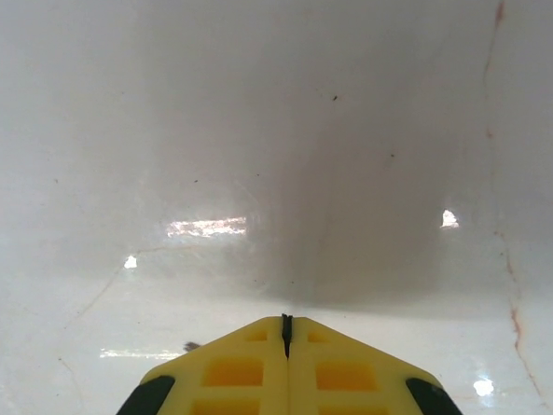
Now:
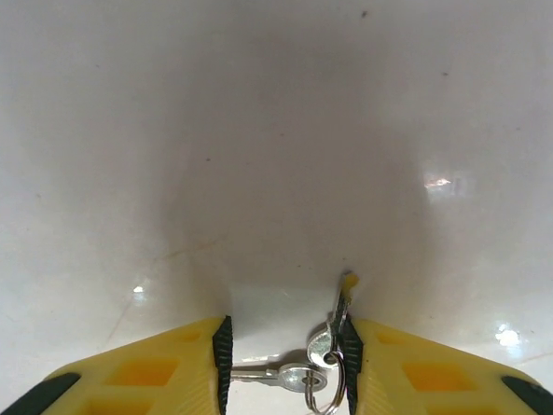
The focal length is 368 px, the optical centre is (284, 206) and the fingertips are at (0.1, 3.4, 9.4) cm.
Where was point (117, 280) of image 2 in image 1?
[104, 260]
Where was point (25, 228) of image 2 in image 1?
[40, 202]
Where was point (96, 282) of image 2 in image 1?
[88, 258]
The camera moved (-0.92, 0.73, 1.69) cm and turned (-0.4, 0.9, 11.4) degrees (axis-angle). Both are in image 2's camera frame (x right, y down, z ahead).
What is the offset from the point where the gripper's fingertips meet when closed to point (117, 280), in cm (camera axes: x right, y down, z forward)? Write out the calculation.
Match in image 1: (104, 260)
Lens distortion: small
Corrected for the turn = (104, 260) rotated by (0.4, -0.9, -11.4) degrees = (111, 293)
Disparity in y = 293 − 280 = 13 px
Pixels from centre = 293 − 206 = 87 px
Depth = (focal length × move down − pixels from centre × move ahead) ÷ disparity = (368 × 0.73 − 87 × 1.69) ÷ 13 = (268.64 − 147.03) ÷ 13 = 121.61 ÷ 13 = 9.4 cm
Right of the camera = (x − centre x) × depth ÷ focal length = (117 − 284) × 9.4 ÷ 368 = -4.3 cm
Down from the camera = (y − centre y) × depth ÷ focal length = (280 − 206) × 9.4 ÷ 368 = 1.9 cm
From the fingertips = (right, down, depth) − fingertips = (-4.3, 1.9, 9.4) − (0.1, 3.4, 9.4) = (-4.4, -1.5, 0.0) cm
Between the fingers? maybe
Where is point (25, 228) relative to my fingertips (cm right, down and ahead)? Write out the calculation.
Match in image 1: (40, 202)
Lens distortion: small
Corrected for the turn = (40, 202) rotated by (0.4, -0.9, -11.4) degrees = (36, 249)
Disparity in y = 249 − 228 = 21 px
Pixels from centre = 249 − 206 = 43 px
Depth = (focal length × move down − pixels from centre × move ahead) ÷ disparity = (368 × 0.73 − 43 × 1.69) ÷ 21 = (268.64 − 72.67) ÷ 21 = 195.97 ÷ 21 = 9.3 cm
Right of the camera = (x − centre x) × depth ÷ focal length = (25 − 284) × 9.3 ÷ 368 = -6.5 cm
Down from the camera = (y − centre y) × depth ÷ focal length = (228 − 206) × 9.3 ÷ 368 = 0.6 cm
From the fingertips = (right, down, depth) − fingertips = (-6.5, 0.6, 9.3) − (0.1, 3.4, 9.4) = (-6.6, -2.8, -0.1) cm
Between the fingers? no
